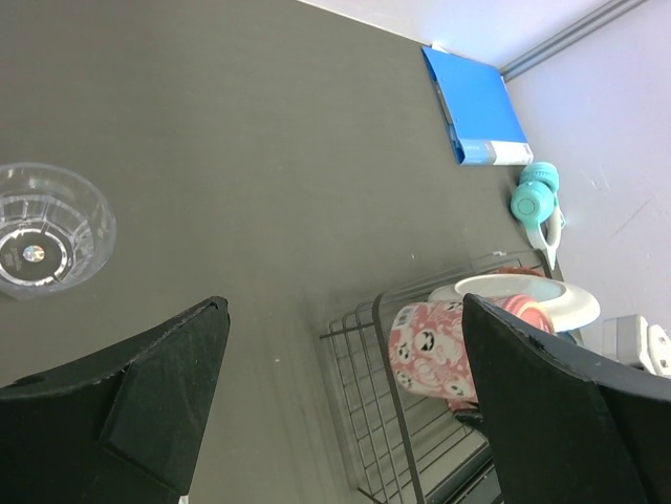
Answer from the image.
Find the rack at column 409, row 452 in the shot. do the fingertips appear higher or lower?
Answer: higher
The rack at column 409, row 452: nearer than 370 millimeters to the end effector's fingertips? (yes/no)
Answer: yes
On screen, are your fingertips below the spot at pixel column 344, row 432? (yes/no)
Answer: no
